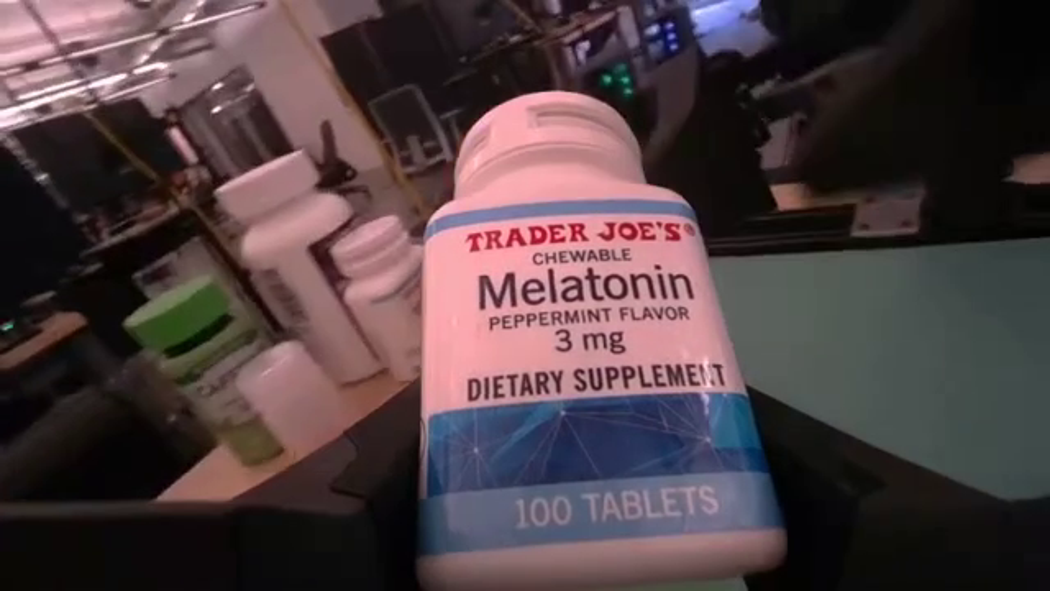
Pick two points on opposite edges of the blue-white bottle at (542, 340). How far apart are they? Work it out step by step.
Real span: about 4.3 cm
Opposite edges: (424, 340), (729, 340)
Span in pixels = 729 - 424 = 305 px
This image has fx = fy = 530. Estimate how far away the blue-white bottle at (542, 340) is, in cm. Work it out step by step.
Depth = focal length * real span / span in pixels = 530 * 4.3 / 305 = 7.5 cm
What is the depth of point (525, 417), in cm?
6.7
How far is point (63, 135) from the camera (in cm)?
212.6
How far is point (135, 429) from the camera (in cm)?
191.1
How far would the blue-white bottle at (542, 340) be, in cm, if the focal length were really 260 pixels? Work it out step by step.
Depth = focal length * real span / span in pixels = 260 * 4.3 / 305 = 3.7 cm
